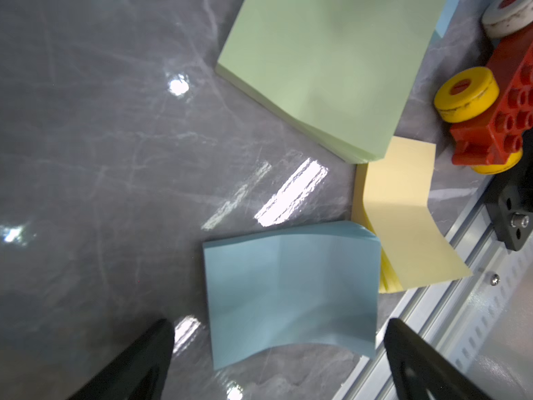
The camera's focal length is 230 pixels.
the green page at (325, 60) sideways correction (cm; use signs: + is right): 1.9
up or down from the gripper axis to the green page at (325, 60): up
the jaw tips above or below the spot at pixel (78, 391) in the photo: above
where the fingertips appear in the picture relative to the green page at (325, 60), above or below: below
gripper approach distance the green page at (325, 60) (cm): 4.9
